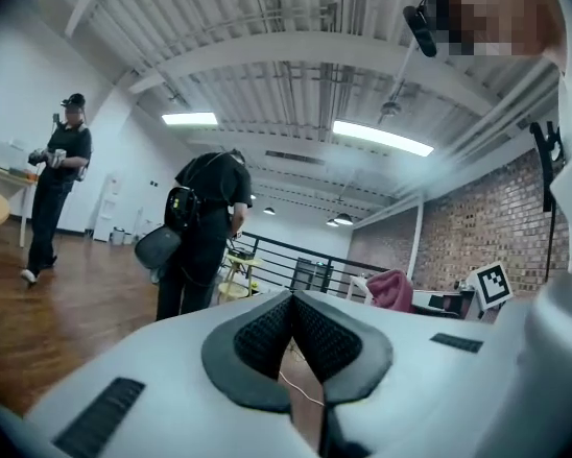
quick check: the spot at (x=325, y=210) or the spot at (x=407, y=121) closer to cam?
1. the spot at (x=407, y=121)
2. the spot at (x=325, y=210)
1
quick check: the spot at (x=399, y=149) or the spot at (x=220, y=130) closer to cam?
1. the spot at (x=220, y=130)
2. the spot at (x=399, y=149)
2
quick check: the spot at (x=383, y=126) or the spot at (x=253, y=214) closer to cam?
1. the spot at (x=383, y=126)
2. the spot at (x=253, y=214)
1
Estimate depth: the spot at (x=387, y=231).
1. 4.0 m
2. 2.3 m
1
